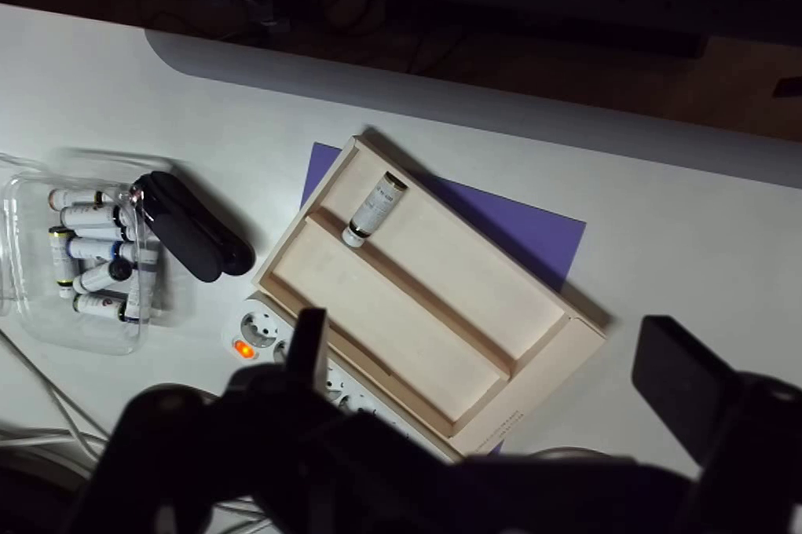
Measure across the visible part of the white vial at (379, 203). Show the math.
Real span ≈ 7.8 cm
Edge pixels: (347, 245), (398, 179)
Span in pixels = √((398 − 347)² + (245 − 179)²) = 83 px
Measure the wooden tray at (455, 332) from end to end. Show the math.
Real span ≈ 28.5 cm
Edge pixels: (301, 211), (538, 402)
Span in pixels = √((538 − 301)² + (402 − 211)²) = 304 px
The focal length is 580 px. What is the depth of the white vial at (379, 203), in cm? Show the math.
Distance from the camera = focal length × real span / span in pixels = 580 × 7.8 / 83 = 54.5 cm
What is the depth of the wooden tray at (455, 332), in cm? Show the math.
Distance from the camera = focal length × real span / span in pixels = 580 × 28.5 / 304 = 54.4 cm
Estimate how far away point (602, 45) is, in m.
1.199
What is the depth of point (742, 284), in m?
0.487
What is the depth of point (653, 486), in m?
0.091
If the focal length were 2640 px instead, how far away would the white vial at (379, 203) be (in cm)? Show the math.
Distance from the camera = focal length × real span / span in pixels = 2640 × 7.8 / 83 = 248.1 cm
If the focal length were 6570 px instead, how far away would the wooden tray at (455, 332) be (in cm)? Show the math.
Distance from the camera = focal length × real span / span in pixels = 6570 × 28.5 / 304 = 615.9 cm
